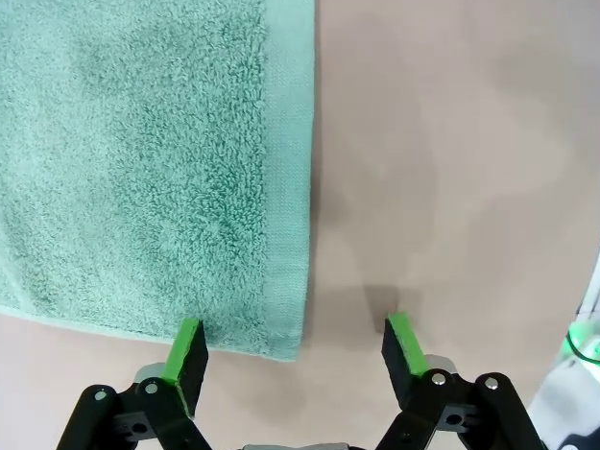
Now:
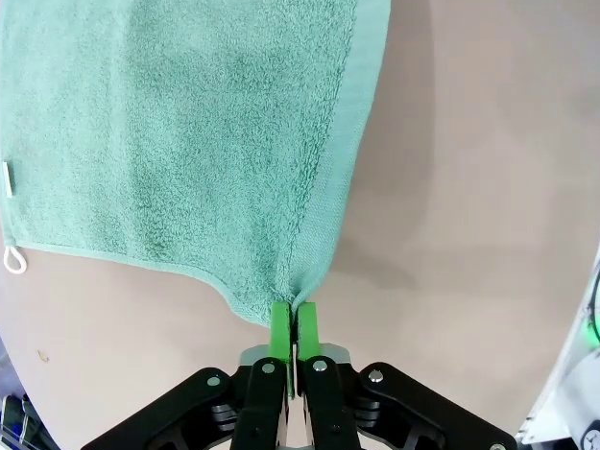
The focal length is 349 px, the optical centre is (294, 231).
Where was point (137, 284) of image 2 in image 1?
[37, 340]
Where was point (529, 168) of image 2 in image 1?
[512, 185]
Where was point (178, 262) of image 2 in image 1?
[69, 318]
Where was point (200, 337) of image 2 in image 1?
hidden
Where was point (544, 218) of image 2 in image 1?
[529, 248]
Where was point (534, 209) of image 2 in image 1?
[516, 238]
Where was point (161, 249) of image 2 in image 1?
[49, 304]
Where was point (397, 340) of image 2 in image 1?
[339, 401]
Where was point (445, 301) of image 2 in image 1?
hidden
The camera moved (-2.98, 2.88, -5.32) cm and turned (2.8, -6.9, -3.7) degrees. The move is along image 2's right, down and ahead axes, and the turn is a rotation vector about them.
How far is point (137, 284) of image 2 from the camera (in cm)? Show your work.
In image 1: (37, 340)
Lens distortion: too large to triangulate
Estimated depth ≈ 24.0 cm
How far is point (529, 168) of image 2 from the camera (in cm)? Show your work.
In image 1: (512, 185)
Lens distortion: too large to triangulate
Estimated depth ≈ 16.5 cm
